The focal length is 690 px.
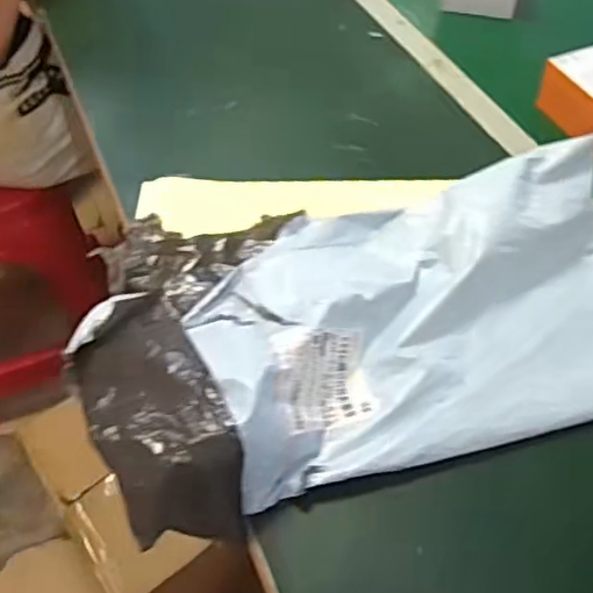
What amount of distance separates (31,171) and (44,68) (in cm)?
15.6

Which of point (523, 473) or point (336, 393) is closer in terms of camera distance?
point (336, 393)

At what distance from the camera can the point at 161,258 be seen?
2.025 feet

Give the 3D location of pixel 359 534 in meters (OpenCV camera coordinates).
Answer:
(0.057, 0.210, 0.612)

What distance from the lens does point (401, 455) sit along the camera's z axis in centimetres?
48.8

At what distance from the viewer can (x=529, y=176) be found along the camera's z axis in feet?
1.892

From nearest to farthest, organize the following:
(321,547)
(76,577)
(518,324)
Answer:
1. (518,324)
2. (321,547)
3. (76,577)

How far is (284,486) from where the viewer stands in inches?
18.59

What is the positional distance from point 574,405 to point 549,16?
0.739 metres

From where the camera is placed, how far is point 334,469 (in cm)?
47.9

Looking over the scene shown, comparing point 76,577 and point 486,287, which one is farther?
point 76,577

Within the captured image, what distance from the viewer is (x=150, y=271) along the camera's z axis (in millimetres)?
612

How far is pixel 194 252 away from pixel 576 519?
392mm

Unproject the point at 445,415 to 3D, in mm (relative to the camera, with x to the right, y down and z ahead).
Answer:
(111, 88, 506)

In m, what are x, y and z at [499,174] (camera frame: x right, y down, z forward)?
(0.174, -0.104, 0.579)

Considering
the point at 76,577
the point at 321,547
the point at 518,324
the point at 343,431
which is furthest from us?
the point at 76,577

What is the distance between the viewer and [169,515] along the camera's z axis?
0.438 m

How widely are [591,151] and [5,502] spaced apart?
1.079 metres

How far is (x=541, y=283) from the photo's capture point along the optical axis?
0.574m

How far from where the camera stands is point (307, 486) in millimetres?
475

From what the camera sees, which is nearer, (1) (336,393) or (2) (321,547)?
(1) (336,393)

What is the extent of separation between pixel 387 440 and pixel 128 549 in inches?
22.27

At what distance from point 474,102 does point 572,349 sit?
1.145 ft
